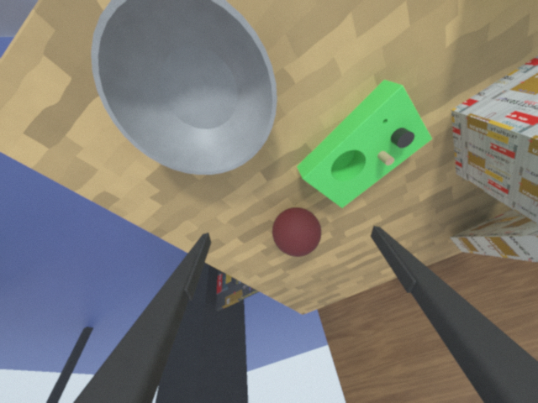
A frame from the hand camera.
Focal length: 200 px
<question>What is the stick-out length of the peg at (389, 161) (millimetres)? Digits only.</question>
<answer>13</answer>
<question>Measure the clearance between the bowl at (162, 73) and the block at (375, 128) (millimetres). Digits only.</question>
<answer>58</answer>
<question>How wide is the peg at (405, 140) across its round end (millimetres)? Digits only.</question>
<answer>14</answer>
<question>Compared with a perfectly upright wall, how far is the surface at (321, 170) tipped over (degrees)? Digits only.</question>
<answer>89</answer>
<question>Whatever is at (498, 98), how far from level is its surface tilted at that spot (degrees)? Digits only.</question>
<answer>90</answer>
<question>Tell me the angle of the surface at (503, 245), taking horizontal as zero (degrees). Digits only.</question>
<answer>90</answer>
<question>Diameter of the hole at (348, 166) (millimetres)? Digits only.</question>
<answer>33</answer>
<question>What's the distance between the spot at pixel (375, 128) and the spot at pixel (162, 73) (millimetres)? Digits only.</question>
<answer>167</answer>
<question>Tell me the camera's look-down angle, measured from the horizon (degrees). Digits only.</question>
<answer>49</answer>
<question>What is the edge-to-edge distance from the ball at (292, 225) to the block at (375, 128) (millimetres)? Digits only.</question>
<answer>25</answer>
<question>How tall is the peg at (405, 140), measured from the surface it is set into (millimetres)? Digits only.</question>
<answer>10</answer>
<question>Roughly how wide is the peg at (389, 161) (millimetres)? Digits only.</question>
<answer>8</answer>
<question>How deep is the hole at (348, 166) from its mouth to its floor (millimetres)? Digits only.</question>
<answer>22</answer>
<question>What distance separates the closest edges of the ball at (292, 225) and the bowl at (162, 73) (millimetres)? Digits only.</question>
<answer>82</answer>
